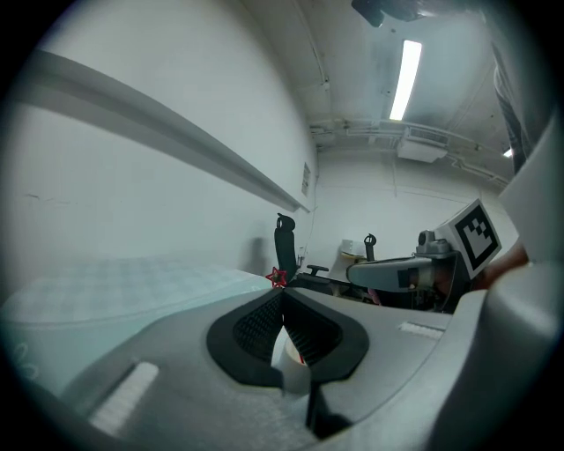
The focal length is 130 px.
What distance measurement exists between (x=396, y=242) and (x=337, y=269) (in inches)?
51.06

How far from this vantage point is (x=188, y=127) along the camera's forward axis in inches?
20.87

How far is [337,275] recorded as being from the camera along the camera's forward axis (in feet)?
8.392

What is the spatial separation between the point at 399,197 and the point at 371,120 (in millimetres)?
1581

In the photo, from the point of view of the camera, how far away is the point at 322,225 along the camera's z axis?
9.125 feet

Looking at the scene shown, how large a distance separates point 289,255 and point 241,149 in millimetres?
1057

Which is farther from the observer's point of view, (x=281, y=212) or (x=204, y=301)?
(x=281, y=212)

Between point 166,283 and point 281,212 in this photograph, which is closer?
point 166,283

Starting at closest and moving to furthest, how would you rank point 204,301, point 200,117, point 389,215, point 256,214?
point 204,301, point 200,117, point 256,214, point 389,215

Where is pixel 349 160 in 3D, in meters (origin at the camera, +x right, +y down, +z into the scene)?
(1.527, -1.422, 2.642)

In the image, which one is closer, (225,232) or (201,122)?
(201,122)

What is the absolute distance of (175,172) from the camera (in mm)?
619

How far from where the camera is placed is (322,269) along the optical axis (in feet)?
4.738

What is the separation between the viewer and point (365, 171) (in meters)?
2.481

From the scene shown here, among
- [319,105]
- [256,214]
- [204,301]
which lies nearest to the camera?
[204,301]

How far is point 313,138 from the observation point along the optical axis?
253.2 centimetres

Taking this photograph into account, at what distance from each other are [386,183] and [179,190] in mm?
3270

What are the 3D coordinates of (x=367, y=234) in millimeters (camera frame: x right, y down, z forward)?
(1713, 219, 2365)

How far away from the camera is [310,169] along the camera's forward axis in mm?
2501

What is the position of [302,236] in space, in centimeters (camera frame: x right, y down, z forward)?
(42.9, 25.9, 265.9)

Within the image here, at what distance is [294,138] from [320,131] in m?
1.065

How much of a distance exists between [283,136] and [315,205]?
178.6cm

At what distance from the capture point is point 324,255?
106.18 inches
